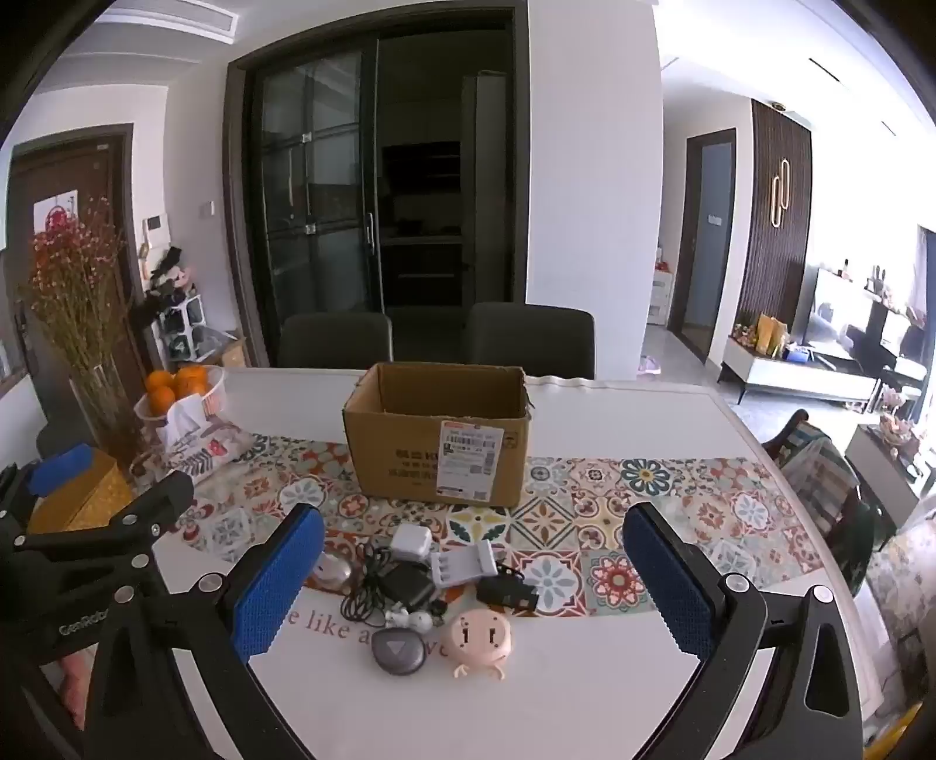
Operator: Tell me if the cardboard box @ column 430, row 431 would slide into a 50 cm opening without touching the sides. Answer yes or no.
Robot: Yes
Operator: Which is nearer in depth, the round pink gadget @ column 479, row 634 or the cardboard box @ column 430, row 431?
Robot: The nearer one is the round pink gadget.
